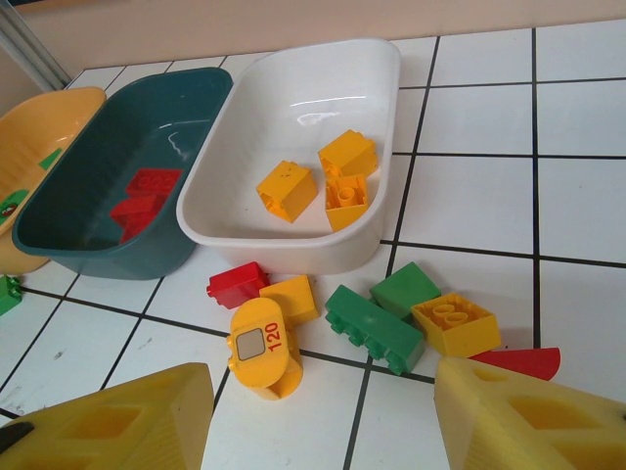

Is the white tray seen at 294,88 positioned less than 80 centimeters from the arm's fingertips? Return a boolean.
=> true
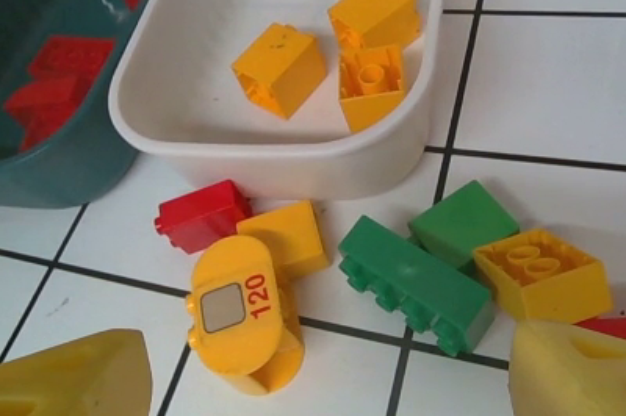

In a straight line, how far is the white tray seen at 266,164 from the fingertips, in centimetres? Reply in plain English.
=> Right now, the white tray seen at 266,164 is 18.3 centimeters from the gripper tips.
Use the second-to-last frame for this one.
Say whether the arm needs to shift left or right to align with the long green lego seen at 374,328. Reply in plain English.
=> The long green lego seen at 374,328 is positioned to the gripper's right.
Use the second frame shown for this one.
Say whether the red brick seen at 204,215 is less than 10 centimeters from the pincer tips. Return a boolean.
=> false
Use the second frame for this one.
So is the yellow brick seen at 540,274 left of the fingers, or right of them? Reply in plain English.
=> The lateral correction needed for the yellow brick seen at 540,274 is to the right.
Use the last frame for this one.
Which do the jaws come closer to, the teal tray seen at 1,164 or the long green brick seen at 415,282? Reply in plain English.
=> Measured against the teal tray seen at 1,164 and the long green brick seen at 415,282, the gripper tips sit closer to the long green brick.
